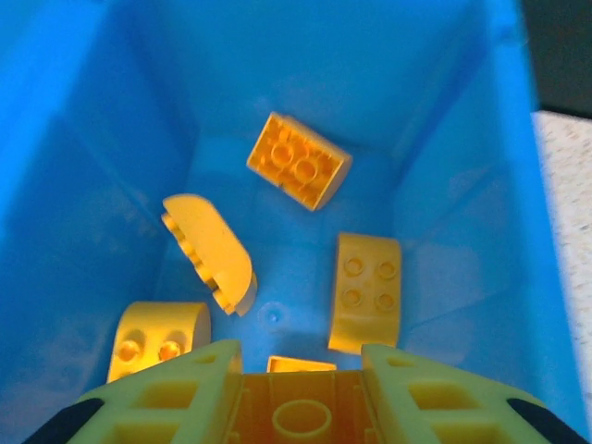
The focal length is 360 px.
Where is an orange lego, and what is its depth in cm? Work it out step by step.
Pixel: (301, 162)
Edges: (281, 188), (315, 133)
Apparent span = √((315 − 281)² + (188 − 133)²) = 65 px
True span ≈ 3.5 cm
Depth = focal length × true span ÷ apparent span = 360 × 3.5 ÷ 65 = 19.4 cm
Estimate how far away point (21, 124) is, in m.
0.103
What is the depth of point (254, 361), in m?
0.181
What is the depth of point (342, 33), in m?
0.151
